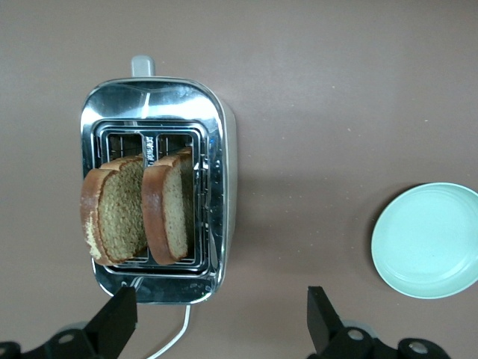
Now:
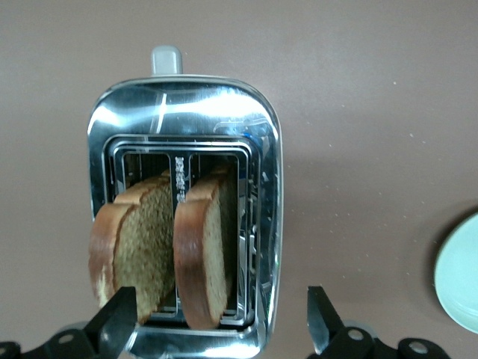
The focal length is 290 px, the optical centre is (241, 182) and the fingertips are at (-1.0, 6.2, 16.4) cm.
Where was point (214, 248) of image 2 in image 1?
[174, 202]
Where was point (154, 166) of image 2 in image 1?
[133, 148]
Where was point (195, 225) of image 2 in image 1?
[157, 180]
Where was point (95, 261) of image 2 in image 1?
[85, 208]
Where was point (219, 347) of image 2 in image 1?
[181, 287]
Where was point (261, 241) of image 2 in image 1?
[211, 200]
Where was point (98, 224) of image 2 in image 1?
[87, 182]
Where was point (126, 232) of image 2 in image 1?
[108, 188]
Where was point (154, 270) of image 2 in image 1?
[130, 225]
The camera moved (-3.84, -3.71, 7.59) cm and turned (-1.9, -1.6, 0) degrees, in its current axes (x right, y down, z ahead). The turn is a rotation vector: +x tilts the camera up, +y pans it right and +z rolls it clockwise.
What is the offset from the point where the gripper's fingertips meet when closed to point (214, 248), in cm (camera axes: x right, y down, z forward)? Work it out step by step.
In image 1: (174, 202)
Lens distortion: small
Without the rotation = (174, 202) rotated by (1.9, 1.6, 0) degrees = (183, 192)
Shift in y = 192 - 248 = -56 px
Pixels from centre = 192 - 182 = 10 px
Depth = (focal length * move down - pixels from centre * move ahead) / shift = (290 * (-3.71) - 10 * 7.59) / (-56) = (-1075.9 - 75.9) / (-56) = -1151.8 / (-56) = 20.6 cm
Right of the camera = (x - centre x) * depth / focal length = (214 - 241) * 20.6 / 290 = -1.9 cm
Down from the camera = (y - centre y) * depth / focal length = (248 - 182) * 20.6 / 290 = 4.7 cm
From the fingertips = (right, down, depth) - fingertips = (-1.9, 4.7, 20.6) - (-1.0, 6.2, 16.4) = (-0.9, -1.5, 4.2) cm
If I closed now, would that point be between the fingertips? no
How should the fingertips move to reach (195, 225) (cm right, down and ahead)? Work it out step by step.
In image 1: (157, 180)
Lens distortion: small
Without the rotation = (157, 180) rotated by (1.9, 1.6, 0) degrees = (166, 170)
Shift in y = 170 - 225 = -55 px
Pixels from centre = 170 - 182 = -12 px
Depth = (focal length * move down - pixels from centre * move ahead) / shift = (290 * (-3.71) - (-12) * 7.59) / (-55) = (-1075.9 - (-91.08)) / (-55) = -984.82 / (-55) = 17.9 cm
Right of the camera = (x - centre x) * depth / focal length = (195 - 241) * 17.9 / 290 = -2.8 cm
Down from the camera = (y - centre y) * depth / focal length = (225 - 182) * 17.9 / 290 = 2.7 cm
From the fingertips = (right, down, depth) - fingertips = (-2.8, 2.7, 17.9) - (-1.0, 6.2, 16.4) = (-1.8, -3.5, 1.5) cm
If I closed now, would that point be between the fingertips? no
